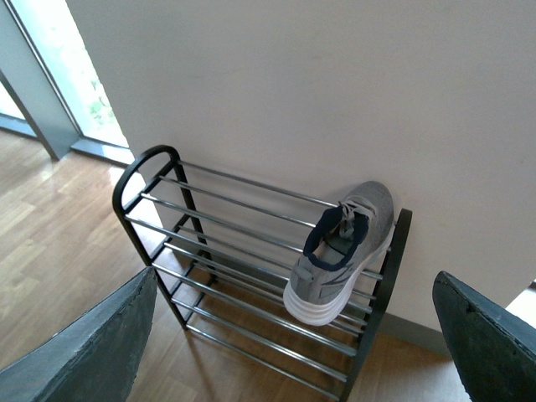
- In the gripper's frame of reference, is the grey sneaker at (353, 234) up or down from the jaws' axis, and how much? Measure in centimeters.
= 18.3 down
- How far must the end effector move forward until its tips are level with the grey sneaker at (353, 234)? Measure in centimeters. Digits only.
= 28.5
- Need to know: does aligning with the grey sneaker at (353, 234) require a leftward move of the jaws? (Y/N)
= N
